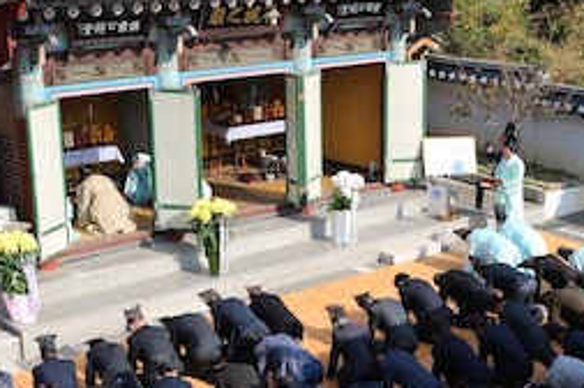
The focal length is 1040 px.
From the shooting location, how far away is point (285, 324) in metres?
12.3

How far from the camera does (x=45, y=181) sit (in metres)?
14.9

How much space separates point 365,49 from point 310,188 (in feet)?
9.24

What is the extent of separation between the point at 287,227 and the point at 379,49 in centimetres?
395

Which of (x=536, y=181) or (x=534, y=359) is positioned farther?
(x=536, y=181)

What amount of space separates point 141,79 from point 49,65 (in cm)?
152

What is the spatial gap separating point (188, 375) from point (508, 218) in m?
5.80

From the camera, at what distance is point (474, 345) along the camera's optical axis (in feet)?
44.2

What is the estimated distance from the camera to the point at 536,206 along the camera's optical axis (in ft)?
62.1

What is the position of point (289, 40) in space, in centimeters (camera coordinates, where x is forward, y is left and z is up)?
(1770, 4, 254)

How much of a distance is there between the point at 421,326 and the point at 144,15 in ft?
20.8

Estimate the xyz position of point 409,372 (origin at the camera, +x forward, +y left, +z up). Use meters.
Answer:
(10.86, -1.24, -1.89)

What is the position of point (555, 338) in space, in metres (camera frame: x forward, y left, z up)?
(13.41, -3.43, -1.88)

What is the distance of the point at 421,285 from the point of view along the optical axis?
13.2 metres

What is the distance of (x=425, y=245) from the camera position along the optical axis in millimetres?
17155

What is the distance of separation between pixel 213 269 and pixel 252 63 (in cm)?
377

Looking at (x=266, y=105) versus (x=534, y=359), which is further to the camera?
(x=266, y=105)

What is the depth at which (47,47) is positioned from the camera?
14.8 m

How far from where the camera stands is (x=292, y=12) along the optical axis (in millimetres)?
17570

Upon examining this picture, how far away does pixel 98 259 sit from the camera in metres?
15.7

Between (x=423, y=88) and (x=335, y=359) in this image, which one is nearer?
(x=335, y=359)
